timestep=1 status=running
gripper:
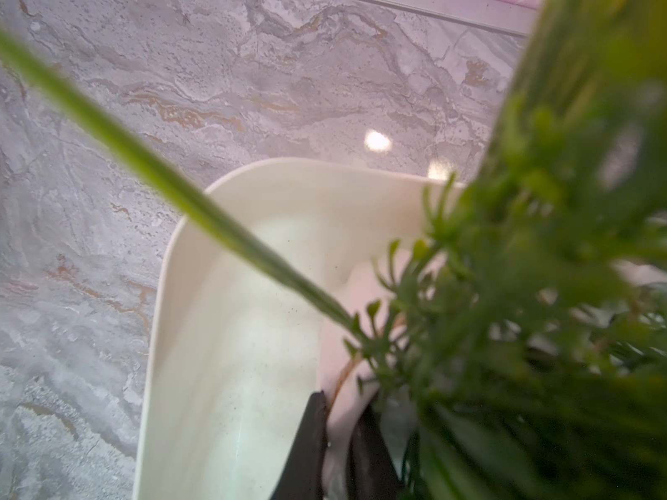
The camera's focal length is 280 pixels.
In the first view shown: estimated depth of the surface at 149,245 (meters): 0.181
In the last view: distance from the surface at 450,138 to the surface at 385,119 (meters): 0.048
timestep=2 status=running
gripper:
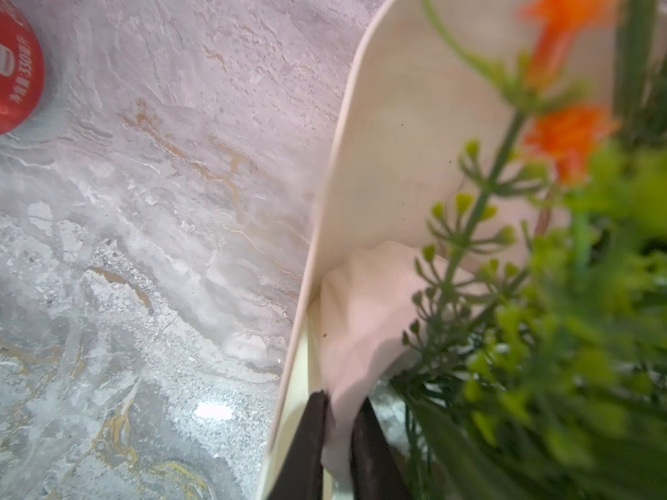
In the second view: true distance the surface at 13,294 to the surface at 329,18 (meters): 0.218
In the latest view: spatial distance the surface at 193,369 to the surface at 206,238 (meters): 0.071
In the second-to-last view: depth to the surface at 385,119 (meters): 0.191
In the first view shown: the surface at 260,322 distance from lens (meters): 0.182
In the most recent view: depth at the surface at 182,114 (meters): 0.150
